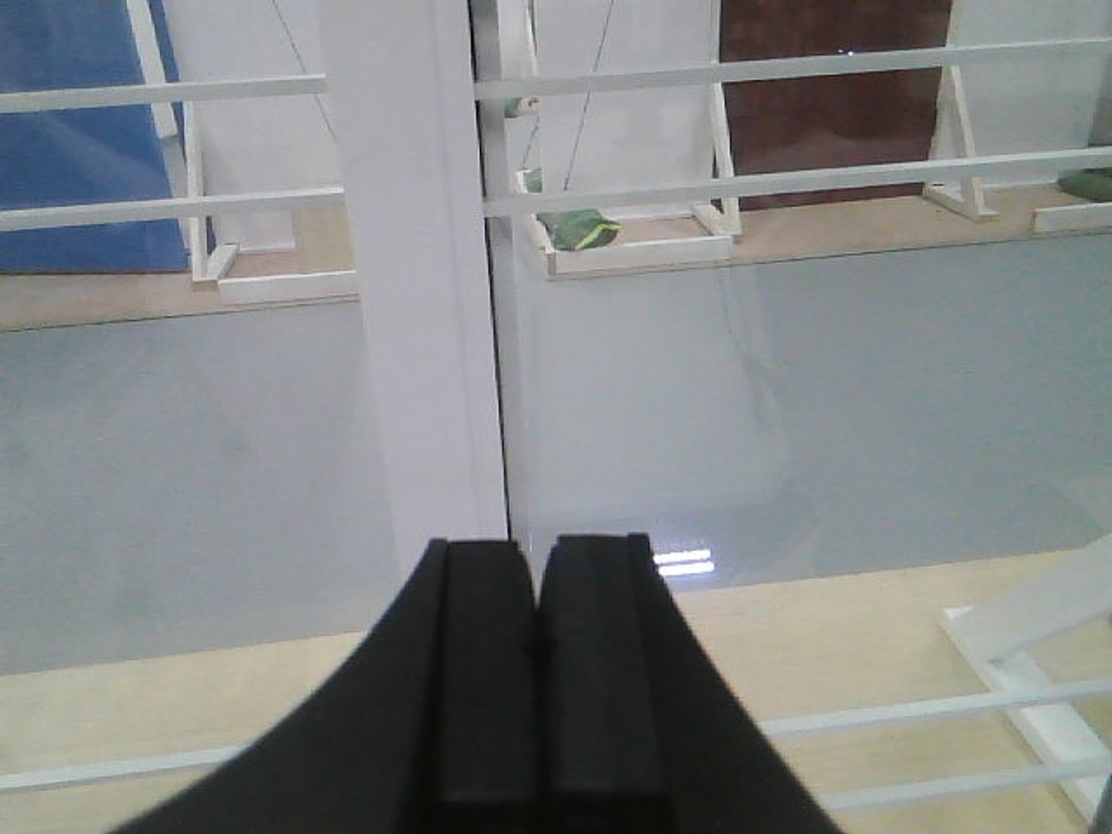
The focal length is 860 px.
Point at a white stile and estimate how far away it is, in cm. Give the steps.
Position in the image: (417, 278)
Edge pixels: (358, 287), (488, 271)
Span in the image = sqrt((488 - 358)**2 + (287 - 271)**2) = 131 px
True span ~ 7.5 cm
Distance = focal length * true span / span in the image = 860 * 7.5 / 131 = 49.2 cm
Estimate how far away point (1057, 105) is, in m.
0.507
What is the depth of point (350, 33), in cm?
43.6
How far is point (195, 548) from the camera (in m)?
0.606
